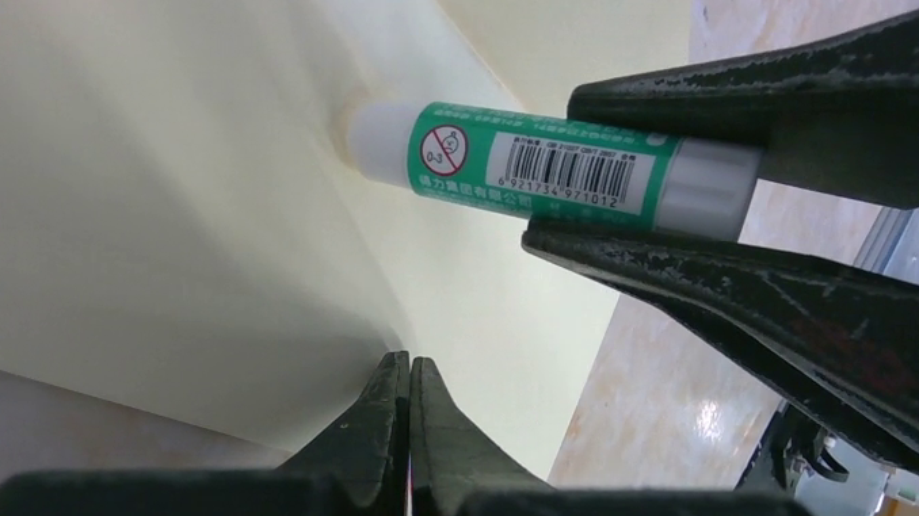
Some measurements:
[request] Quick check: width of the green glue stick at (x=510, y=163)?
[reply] about 17 mm
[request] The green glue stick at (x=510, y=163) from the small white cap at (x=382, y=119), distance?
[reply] about 32 mm
